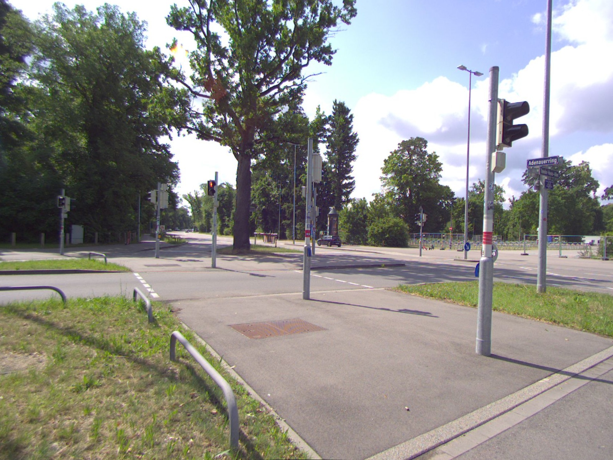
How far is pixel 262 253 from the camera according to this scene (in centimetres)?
2002

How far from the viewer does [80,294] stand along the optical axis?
6.76 m

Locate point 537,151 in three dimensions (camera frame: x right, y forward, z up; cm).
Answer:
(594, 974, 194)

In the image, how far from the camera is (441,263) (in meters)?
18.5

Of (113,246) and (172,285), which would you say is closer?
(172,285)

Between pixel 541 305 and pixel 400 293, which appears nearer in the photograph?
pixel 541 305

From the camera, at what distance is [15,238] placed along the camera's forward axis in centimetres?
2702

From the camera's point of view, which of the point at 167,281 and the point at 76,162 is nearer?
the point at 167,281

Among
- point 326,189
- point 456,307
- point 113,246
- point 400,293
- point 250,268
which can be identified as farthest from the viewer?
point 326,189

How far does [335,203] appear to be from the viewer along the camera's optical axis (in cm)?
6766

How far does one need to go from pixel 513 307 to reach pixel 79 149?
30884mm

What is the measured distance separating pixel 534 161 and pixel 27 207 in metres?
30.6

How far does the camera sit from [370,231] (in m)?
54.3

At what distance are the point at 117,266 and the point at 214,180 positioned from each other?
444 centimetres

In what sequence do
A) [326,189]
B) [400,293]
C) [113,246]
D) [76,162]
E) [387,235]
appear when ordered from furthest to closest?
[326,189]
[387,235]
[76,162]
[113,246]
[400,293]

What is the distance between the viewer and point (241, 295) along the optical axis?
8294 millimetres

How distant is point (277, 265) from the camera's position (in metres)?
14.8

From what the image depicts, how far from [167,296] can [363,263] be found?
10.6 metres

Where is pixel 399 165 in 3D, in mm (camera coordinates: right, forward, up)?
(19368, 79277, 12967)

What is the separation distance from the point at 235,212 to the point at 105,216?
15.8 metres

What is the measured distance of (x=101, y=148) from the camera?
1050 inches

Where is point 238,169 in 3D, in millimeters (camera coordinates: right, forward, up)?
(-3999, 22308, 3449)

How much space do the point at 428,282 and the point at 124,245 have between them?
23.3 metres
